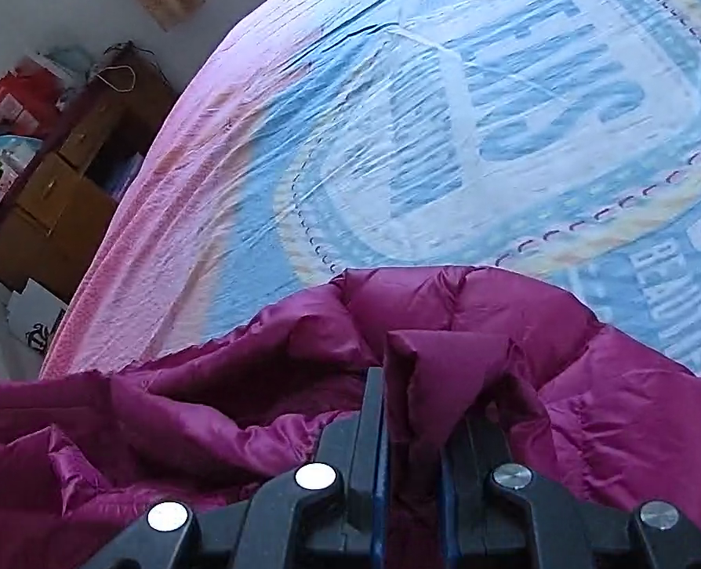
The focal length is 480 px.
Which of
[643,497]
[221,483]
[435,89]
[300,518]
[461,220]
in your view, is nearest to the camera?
[300,518]

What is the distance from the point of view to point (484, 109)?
0.261 meters

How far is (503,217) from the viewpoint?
0.211 meters

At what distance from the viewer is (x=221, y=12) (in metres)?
1.821

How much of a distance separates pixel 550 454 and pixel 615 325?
68mm

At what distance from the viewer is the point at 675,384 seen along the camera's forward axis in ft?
0.356

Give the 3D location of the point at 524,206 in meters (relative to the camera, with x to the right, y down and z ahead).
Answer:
(0.078, -0.035, 0.206)

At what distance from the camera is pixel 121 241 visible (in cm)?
52.9

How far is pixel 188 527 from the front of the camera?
68 mm

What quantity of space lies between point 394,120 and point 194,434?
0.790ft

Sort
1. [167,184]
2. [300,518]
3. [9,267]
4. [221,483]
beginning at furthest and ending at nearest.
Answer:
1. [9,267]
2. [167,184]
3. [221,483]
4. [300,518]

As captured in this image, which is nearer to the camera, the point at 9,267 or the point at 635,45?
the point at 635,45

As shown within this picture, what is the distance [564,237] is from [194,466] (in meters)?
0.174

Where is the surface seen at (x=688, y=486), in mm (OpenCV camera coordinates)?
(83, 53, 92)

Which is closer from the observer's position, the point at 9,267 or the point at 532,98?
the point at 532,98

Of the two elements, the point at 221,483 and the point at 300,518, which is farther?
the point at 221,483

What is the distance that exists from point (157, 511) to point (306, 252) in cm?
23.4

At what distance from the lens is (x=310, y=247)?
29.6cm

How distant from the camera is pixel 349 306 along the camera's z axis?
205 mm

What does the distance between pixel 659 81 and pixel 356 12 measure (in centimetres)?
43.6

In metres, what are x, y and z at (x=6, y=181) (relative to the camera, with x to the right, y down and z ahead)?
(-1.235, -0.332, 1.364)

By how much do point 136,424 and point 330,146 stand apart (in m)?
0.248

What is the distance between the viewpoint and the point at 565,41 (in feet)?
0.810
